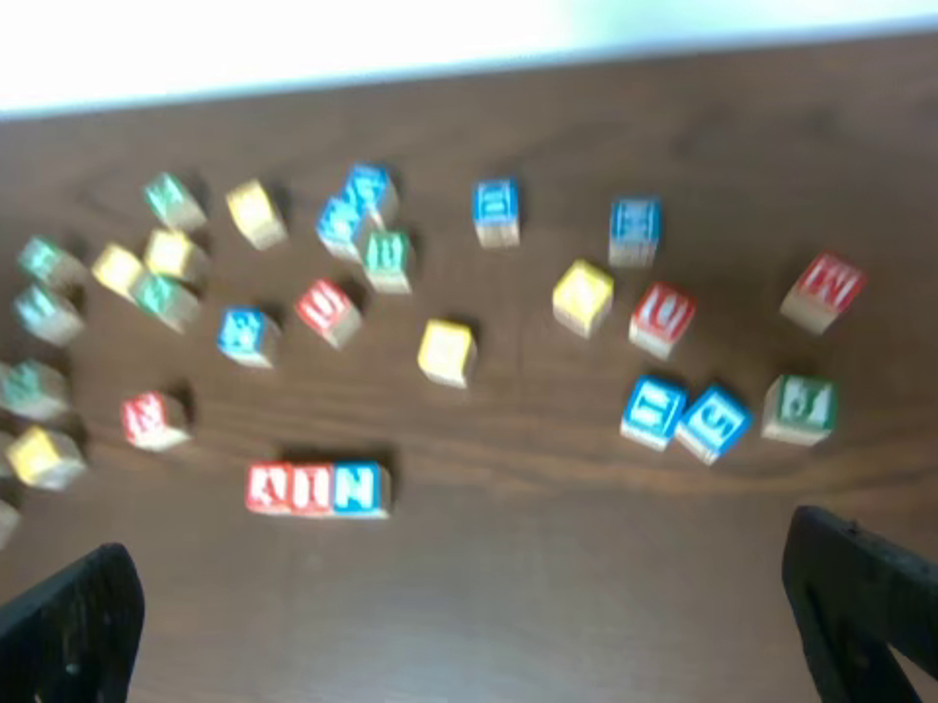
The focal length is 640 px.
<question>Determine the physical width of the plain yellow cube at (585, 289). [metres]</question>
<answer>The plain yellow cube at (585, 289): about 0.04 metres.</answer>
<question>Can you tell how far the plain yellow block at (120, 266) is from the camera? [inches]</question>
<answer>About 20 inches.</answer>
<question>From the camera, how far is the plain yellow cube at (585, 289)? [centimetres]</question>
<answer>I'd estimate 42 centimetres.</answer>
